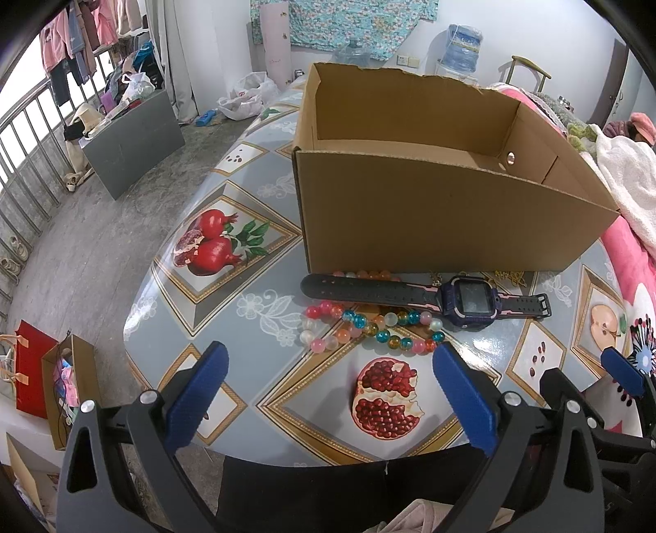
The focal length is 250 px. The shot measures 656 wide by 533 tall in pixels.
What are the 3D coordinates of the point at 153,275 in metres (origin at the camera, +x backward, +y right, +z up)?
(-0.208, -0.174, 0.001)

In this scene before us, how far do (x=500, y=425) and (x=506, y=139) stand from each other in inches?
15.82

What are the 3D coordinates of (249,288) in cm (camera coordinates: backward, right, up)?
(-19.5, -6.3, -1.0)

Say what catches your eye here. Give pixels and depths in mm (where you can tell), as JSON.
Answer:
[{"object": "watch", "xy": [427, 293], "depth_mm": 181}, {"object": "bead bracelet", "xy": [369, 328]}, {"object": "table", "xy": [246, 304], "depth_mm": 188}, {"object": "cardboard box", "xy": [431, 222], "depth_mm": 144}]

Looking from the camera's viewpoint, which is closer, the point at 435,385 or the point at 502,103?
the point at 435,385

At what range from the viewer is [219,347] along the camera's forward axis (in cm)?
10.1

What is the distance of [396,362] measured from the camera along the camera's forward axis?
6.51 inches

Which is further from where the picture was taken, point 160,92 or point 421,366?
point 160,92

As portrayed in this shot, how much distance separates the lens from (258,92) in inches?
47.55

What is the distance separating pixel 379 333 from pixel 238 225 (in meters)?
0.161

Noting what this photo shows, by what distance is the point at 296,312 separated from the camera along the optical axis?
0.607 feet

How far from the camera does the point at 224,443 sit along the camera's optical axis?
14.5cm

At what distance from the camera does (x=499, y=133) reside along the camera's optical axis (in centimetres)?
27.0

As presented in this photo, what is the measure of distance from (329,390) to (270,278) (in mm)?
98

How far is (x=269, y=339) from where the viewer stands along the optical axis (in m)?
0.175

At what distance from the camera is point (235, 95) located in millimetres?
1231

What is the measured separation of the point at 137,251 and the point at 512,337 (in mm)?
1129

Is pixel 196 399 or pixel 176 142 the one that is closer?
pixel 196 399
